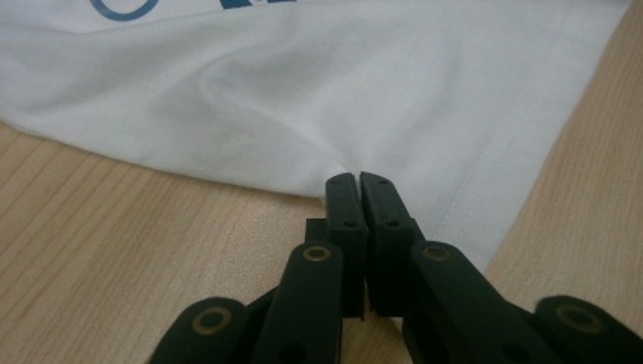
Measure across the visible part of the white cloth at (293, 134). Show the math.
True size ≈ 19.8 cm
Opposite edges: (37, 134), (557, 134)
Size in pixels = 557 - 37 = 520 px
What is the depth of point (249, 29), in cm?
12.1
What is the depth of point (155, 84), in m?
0.111
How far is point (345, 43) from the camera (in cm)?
12.0
